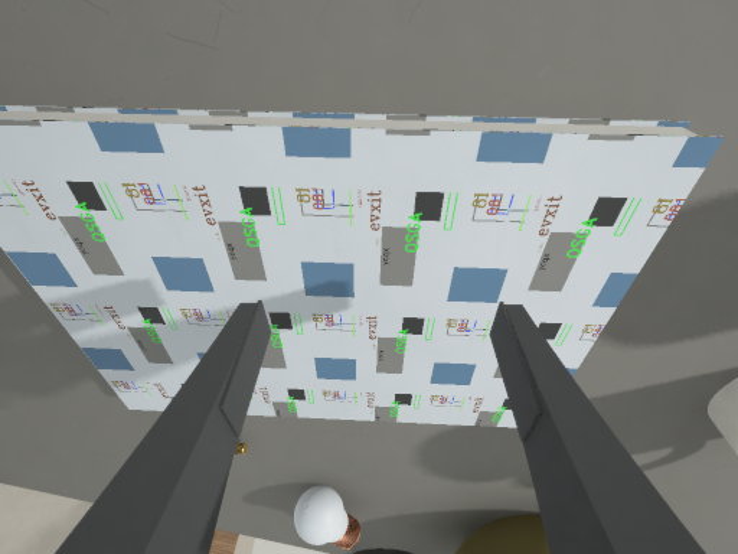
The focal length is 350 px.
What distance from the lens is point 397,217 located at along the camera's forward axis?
0.394 ft

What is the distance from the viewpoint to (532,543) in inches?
11.25

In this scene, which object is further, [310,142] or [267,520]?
[267,520]

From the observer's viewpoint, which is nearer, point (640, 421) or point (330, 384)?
point (330, 384)

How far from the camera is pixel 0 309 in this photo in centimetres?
18.2

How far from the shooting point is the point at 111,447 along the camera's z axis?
0.282 metres

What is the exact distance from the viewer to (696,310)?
16.2 centimetres

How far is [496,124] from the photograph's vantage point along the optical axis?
0.366ft

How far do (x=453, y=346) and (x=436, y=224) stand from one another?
66 millimetres

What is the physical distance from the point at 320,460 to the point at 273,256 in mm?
212

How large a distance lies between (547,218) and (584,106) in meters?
0.035

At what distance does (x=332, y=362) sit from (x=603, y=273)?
121mm

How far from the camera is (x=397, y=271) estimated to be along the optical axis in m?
0.135

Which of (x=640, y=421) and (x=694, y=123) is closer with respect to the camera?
(x=694, y=123)

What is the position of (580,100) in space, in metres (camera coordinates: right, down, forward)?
(0.065, -0.054, 0.109)

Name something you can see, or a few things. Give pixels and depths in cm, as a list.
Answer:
- book (335,244): 12.8 cm
- bulb (325,518): 27.9 cm

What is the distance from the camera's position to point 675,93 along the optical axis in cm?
10.7

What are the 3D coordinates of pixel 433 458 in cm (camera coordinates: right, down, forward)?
(4.9, 13.7, 26.8)
